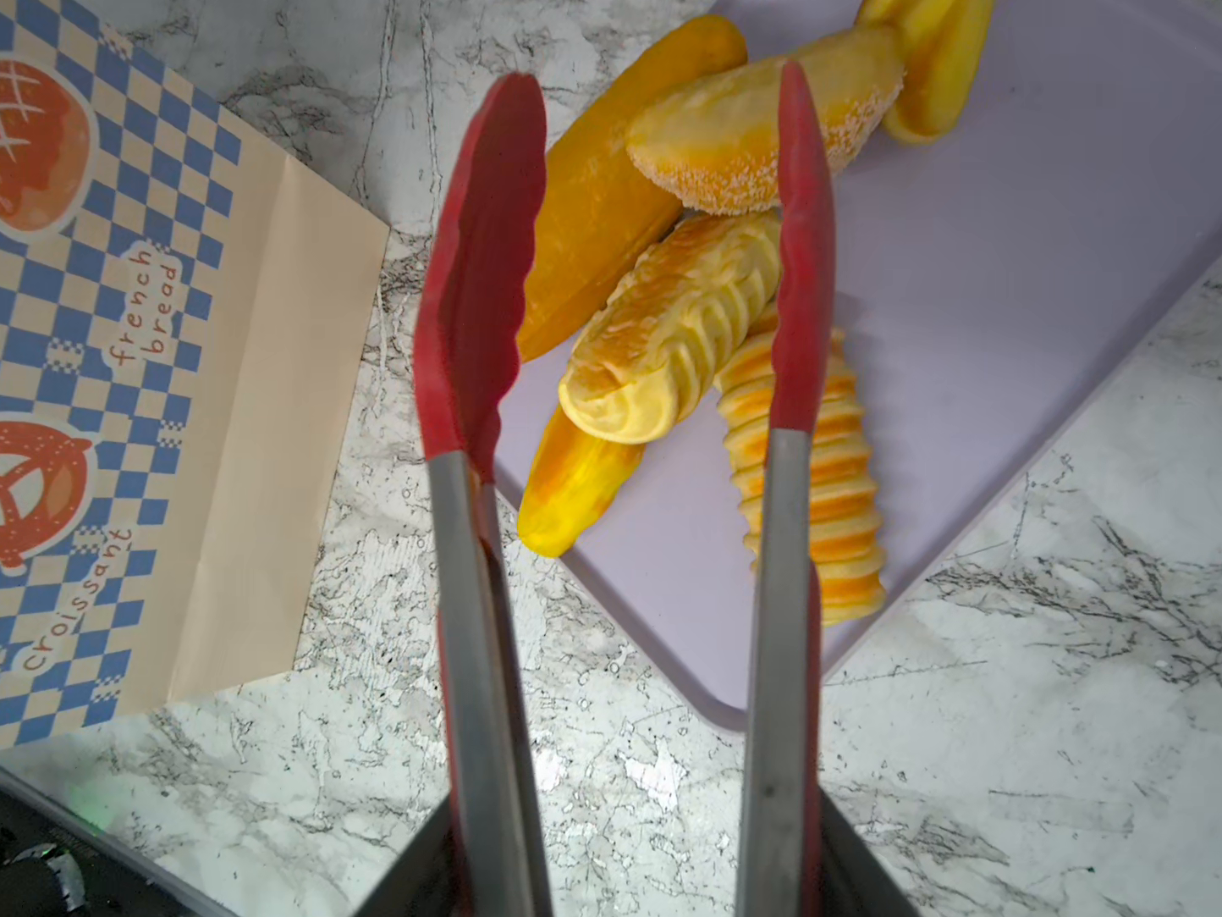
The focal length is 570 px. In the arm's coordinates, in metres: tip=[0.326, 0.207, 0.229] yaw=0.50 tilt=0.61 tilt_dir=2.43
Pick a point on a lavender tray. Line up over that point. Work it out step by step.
Lavender tray: at (1037, 263)
Where the gripper would land: (731, 632)
Offset right in the picture ~ 0.150 m
Offset up in the picture ~ 0.166 m
Picture right, in the arm's axes = (cos(yaw), sin(yaw)) = (cos(0.50), sin(0.50)) = (0.878, 0.479)
Picture up, in the arm's axes = (-sin(yaw), cos(yaw)) = (-0.479, 0.878)
Move = offset right * picture right + offset up * picture up = 0.150 * (0.878, 0.479) + 0.166 * (-0.479, 0.878) = (0.052, 0.218) m
Target = tip + move = (0.326, 0.207) + (0.052, 0.218) = (0.378, 0.425) m
Distance to move = sqrt(0.052**2 + 0.218**2) = 0.224 m
Lined up to begin with (within 0.02 m)? 0.224 >= 0.02, so no
